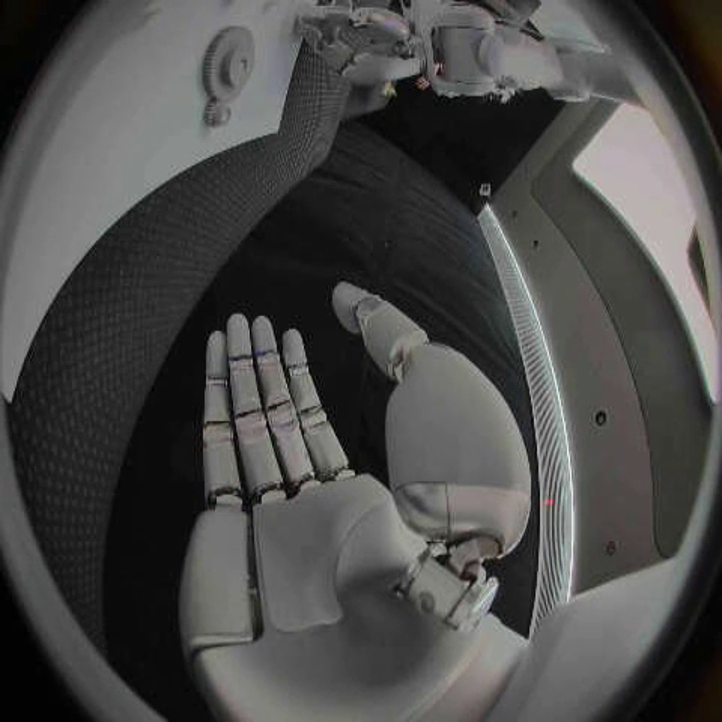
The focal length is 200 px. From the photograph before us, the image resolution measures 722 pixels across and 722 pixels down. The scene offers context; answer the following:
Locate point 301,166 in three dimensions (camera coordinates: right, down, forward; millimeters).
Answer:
(-134, -388, 409)

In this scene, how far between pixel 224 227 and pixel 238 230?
0.153ft

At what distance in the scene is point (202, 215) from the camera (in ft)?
0.575

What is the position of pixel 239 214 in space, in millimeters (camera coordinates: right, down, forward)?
(-182, -184, 258)

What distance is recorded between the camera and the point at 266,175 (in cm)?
27.9

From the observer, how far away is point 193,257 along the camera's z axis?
0.629ft

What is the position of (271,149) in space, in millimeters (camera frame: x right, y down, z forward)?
(-136, -274, 246)

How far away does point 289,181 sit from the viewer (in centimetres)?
38.7

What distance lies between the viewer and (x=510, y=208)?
5.360 feet

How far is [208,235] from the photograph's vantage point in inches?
8.04

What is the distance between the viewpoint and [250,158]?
0.209 meters

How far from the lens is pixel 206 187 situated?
6.25 inches

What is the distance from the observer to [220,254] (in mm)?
255

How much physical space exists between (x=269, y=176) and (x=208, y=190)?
0.169 m
